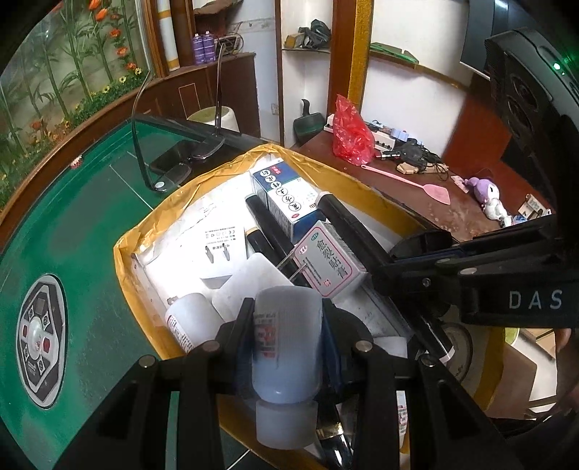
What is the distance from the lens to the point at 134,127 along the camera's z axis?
14.7cm

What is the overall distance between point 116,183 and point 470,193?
4.304 feet

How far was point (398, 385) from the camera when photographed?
0.207ft

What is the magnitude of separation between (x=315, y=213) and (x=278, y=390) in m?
0.127

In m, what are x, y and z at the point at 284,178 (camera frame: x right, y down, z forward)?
(-0.002, -0.058, 0.191)

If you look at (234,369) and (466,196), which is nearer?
(234,369)

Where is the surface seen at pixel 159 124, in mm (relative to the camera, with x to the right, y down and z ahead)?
(-276, -258, 370)

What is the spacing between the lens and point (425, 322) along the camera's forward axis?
115 mm

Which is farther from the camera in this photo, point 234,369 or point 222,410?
point 222,410

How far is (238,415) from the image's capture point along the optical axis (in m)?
0.097

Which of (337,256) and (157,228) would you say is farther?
(157,228)

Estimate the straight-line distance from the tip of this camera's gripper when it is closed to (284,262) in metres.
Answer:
0.037

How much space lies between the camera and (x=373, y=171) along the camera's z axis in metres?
0.864

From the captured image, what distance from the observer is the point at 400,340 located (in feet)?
0.395

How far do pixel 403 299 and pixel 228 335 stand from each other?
10.7 cm

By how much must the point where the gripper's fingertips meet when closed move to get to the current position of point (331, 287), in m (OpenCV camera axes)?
(0.029, -0.007, 0.010)

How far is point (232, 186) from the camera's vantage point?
21.2 centimetres

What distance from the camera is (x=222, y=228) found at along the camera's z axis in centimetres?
17.6

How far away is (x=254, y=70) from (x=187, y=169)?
56.11 inches

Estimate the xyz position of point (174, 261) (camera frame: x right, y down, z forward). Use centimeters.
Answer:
(-10.2, 1.6, 18.3)

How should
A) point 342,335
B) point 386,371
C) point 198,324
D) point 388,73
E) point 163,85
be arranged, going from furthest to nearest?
point 163,85
point 388,73
point 198,324
point 342,335
point 386,371

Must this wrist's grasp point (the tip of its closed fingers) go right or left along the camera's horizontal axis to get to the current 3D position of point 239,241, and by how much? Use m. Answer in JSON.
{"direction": "left", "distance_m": 0.037}

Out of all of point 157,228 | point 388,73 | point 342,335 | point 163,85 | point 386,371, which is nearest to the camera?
point 386,371

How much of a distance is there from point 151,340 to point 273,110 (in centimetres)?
163.2

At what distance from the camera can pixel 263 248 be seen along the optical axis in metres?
0.180

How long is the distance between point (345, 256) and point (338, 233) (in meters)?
0.021

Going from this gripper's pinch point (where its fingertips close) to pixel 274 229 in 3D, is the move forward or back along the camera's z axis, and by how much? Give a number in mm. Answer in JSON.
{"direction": "forward", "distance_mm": 54}
